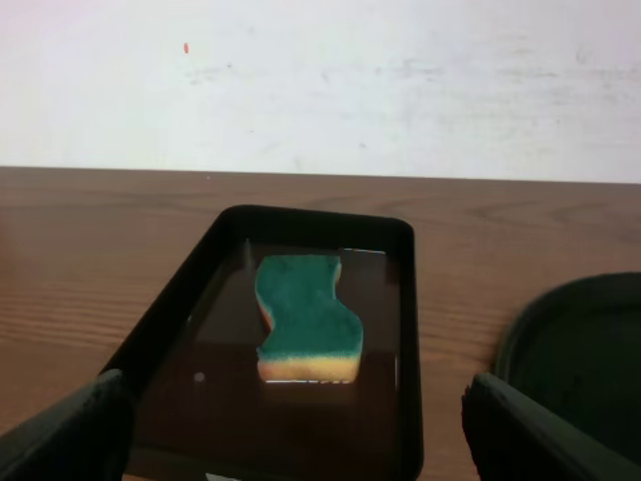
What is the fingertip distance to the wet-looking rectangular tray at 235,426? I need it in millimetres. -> 198 millimeters.
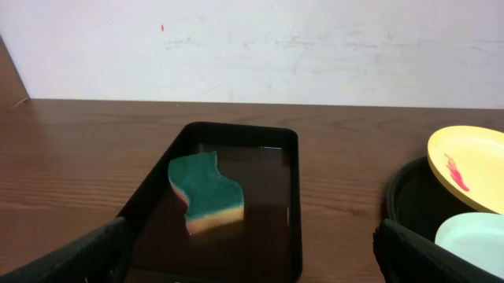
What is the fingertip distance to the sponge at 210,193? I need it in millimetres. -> 222 millimeters.
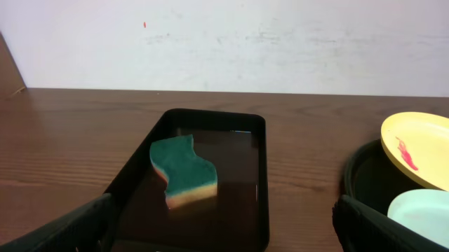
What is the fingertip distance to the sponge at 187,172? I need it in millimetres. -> 222 millimeters.
